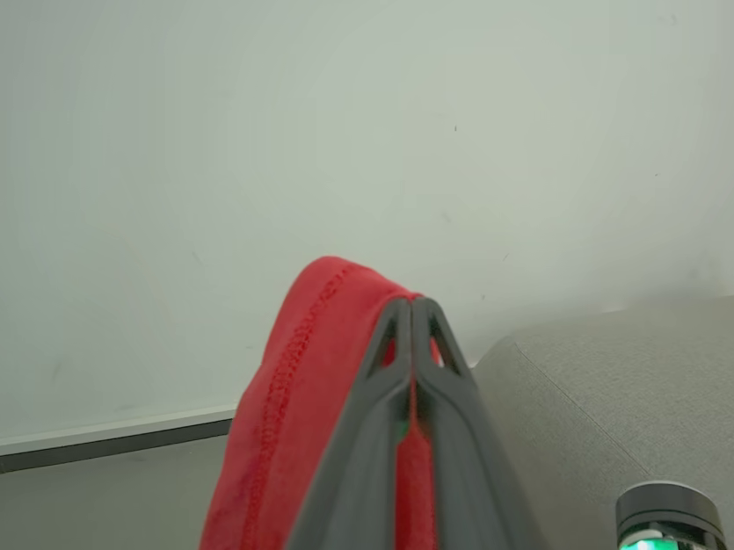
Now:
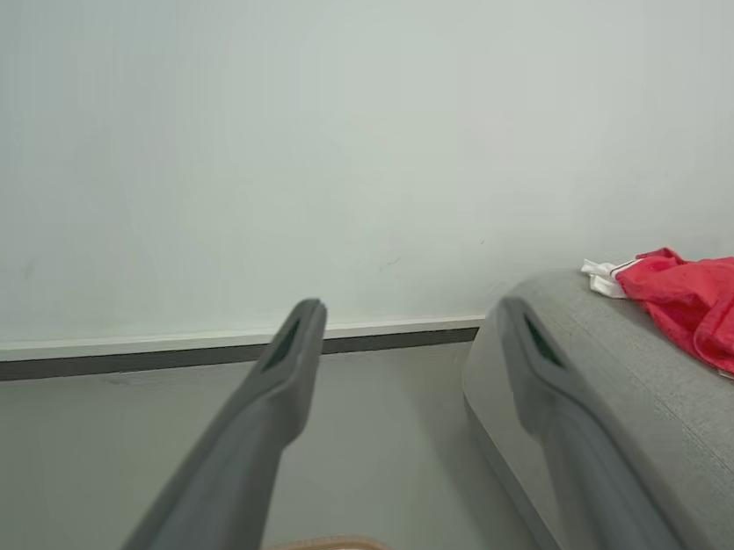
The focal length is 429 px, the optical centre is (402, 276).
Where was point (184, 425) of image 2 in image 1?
[201, 497]
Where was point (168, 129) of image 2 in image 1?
[175, 235]
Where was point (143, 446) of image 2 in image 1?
[166, 521]
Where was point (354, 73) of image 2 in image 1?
[334, 170]
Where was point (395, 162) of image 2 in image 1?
[377, 238]
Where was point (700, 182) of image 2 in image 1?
[666, 220]
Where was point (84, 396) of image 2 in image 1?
[109, 477]
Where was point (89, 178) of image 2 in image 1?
[107, 283]
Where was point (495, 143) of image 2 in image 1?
[467, 212]
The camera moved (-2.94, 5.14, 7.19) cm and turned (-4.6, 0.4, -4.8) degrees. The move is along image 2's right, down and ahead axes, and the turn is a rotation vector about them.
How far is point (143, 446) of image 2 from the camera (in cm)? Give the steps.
Match in image 1: (166, 521)
Lens distortion: too large to triangulate
Depth: about 60.6 cm
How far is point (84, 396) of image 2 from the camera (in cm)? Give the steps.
Match in image 1: (109, 477)
Lens distortion: too large to triangulate
Depth: about 64.7 cm
